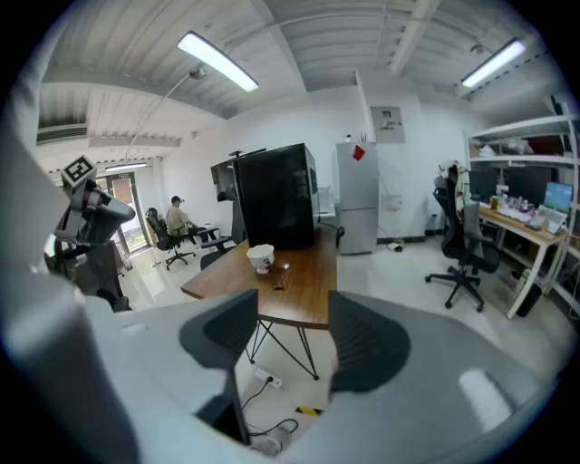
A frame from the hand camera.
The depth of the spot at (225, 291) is 41.9cm.
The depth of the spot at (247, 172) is 61.2cm.
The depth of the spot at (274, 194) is 61.4cm.
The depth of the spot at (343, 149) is 146.9cm.
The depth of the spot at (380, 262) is 155.8cm.
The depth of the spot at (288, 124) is 204.4cm.
